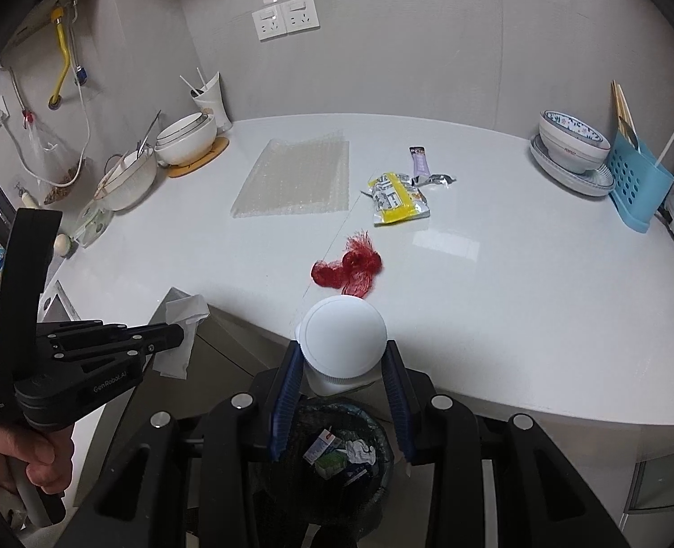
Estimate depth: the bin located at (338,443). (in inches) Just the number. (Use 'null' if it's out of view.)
25.3
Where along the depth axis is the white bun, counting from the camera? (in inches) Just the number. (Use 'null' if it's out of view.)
null
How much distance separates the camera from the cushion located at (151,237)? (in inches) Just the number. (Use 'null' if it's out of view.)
null
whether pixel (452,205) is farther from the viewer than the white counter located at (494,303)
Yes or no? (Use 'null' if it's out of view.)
Yes
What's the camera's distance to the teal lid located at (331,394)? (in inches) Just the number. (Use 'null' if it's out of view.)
null
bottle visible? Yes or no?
Yes
